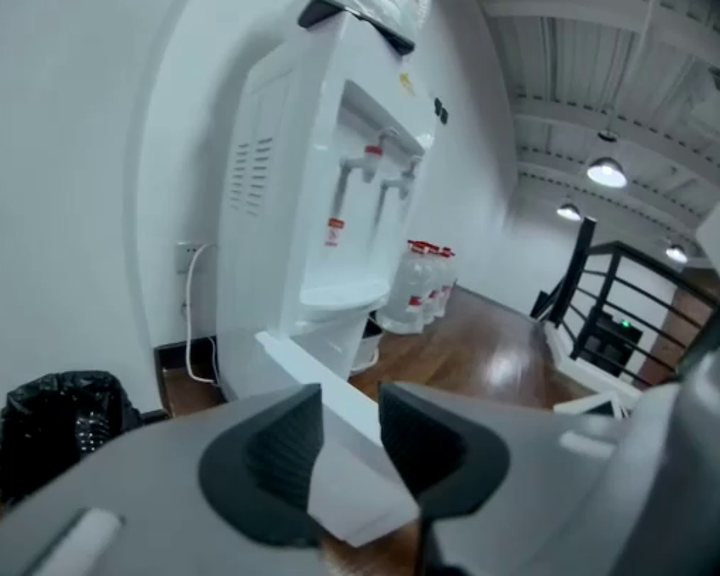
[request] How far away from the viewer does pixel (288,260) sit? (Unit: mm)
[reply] 236 mm.
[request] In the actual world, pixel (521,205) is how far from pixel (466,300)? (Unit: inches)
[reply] 120.5 in.
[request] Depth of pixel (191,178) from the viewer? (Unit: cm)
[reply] 38.7 cm.
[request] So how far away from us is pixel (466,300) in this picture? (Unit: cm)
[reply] 219.6 cm.
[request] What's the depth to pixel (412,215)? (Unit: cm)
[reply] 43.3 cm.
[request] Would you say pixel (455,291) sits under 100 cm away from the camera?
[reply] No.
